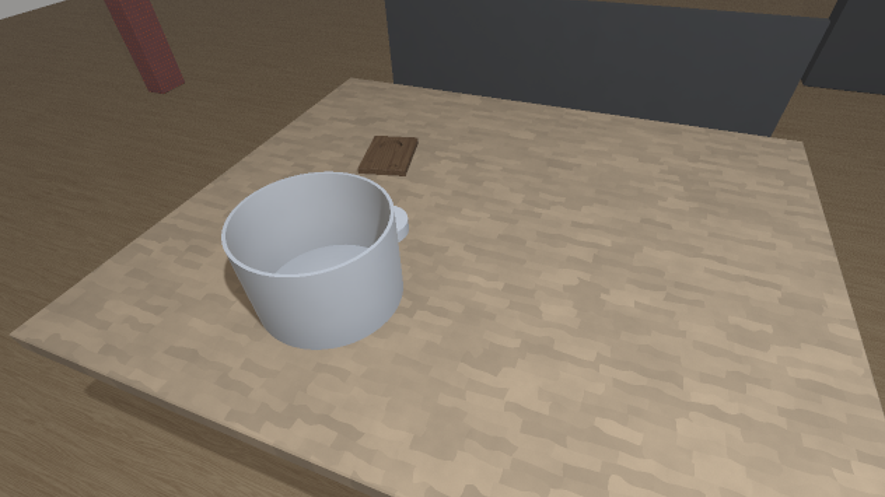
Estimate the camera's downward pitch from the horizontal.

approximately 42 deg

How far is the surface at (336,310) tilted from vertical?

approximately 1 deg

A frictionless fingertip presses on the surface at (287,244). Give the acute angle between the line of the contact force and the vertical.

approximately 89 deg

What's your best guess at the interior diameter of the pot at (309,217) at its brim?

approximately 173 millimetres

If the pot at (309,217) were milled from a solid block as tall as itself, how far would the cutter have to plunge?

approximately 113 millimetres

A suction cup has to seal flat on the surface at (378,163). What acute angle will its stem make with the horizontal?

approximately 87 deg

